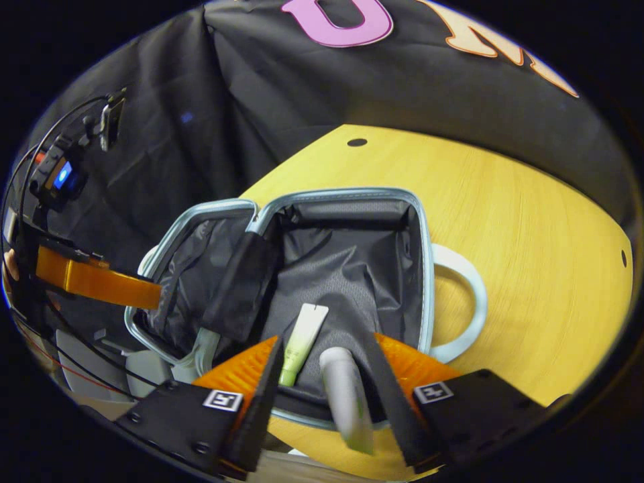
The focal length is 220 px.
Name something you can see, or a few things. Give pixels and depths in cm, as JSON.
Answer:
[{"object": "open suitcase", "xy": [424, 268], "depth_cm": 19.6}, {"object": "grey tube", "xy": [347, 396], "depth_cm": 10.9}]

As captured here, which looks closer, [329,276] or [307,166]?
[329,276]

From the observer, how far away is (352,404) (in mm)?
101

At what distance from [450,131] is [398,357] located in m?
0.61

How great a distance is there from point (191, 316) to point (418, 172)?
0.52 m

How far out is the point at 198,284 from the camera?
0.987 ft

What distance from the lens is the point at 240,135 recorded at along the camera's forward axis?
803 millimetres

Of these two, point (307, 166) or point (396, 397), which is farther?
point (307, 166)

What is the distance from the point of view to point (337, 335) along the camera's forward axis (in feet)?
0.77

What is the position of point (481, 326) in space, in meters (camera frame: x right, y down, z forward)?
(0.184, 0.108, 0.176)

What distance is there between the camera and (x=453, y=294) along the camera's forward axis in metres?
0.24

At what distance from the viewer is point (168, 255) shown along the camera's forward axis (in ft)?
1.15

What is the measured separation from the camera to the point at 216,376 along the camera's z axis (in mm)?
76

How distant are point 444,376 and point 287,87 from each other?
86.8cm

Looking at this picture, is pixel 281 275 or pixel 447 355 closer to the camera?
pixel 447 355

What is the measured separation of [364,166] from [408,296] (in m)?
0.36

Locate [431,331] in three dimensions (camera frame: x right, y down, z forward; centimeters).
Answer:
(9.8, 9.0, 15.8)

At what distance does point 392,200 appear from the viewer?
0.922ft
